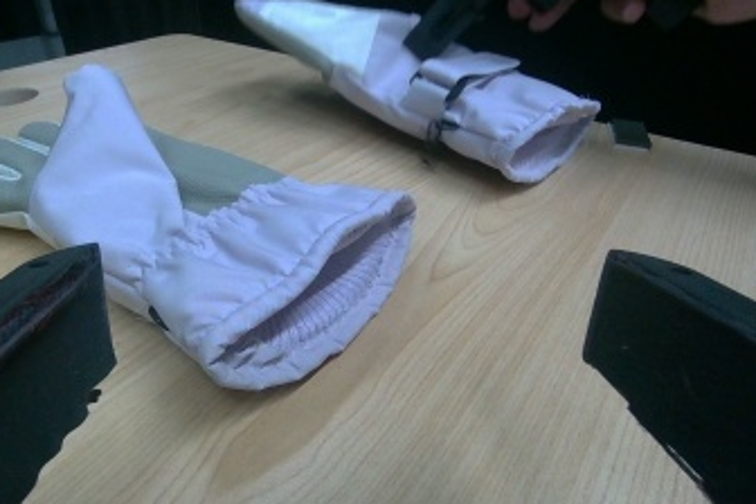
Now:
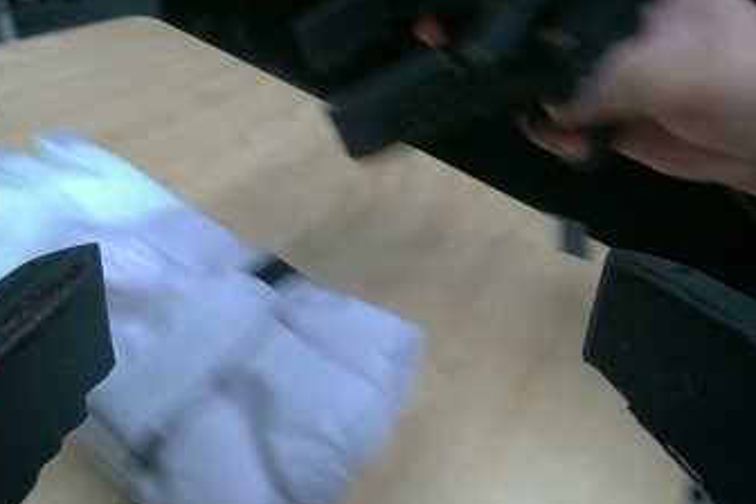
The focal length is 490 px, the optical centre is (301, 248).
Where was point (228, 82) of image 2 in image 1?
[252, 63]
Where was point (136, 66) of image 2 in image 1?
[167, 61]
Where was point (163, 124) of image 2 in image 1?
[188, 92]
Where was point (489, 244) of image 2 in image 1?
hidden
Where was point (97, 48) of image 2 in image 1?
[134, 54]
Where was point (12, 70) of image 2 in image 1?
[57, 73]
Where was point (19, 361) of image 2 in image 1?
on the gripper
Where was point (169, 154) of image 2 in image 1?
[193, 108]
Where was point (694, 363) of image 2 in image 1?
on the gripper
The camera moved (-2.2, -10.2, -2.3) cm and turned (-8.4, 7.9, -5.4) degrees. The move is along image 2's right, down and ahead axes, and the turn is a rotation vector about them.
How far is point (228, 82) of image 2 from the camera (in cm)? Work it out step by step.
Match in image 1: (252, 63)
Lens distortion: small
With the camera's turn undone = (252, 63) rotated by (8.4, -7.9, 5.4) degrees = (199, -38)
Parallax in y = -38 - 82 = -120 px
Pixels from centre = -38 - 248 = -286 px
Depth = (focal length * move down - pixels from centre * move ahead) / parallax = (490 * (-10.2) - (-286) * (-2.3)) / (-120) = (-4998 - 657.8) / (-120) = -5655.8 / (-120) = 47.1 cm
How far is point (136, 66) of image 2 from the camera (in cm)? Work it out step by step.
Match in image 1: (167, 61)
Lens distortion: small
With the camera's turn undone = (167, 61) rotated by (8.4, -7.9, 5.4) degrees = (102, -56)
Parallax in y = -56 - 66 = -122 px
Pixels from centre = -56 - 248 = -304 px
Depth = (focal length * move down - pixels from centre * move ahead) / parallax = (490 * (-10.2) - (-304) * (-2.3)) / (-122) = (-4998 - 699.2) / (-122) = -5697.2 / (-122) = 46.7 cm
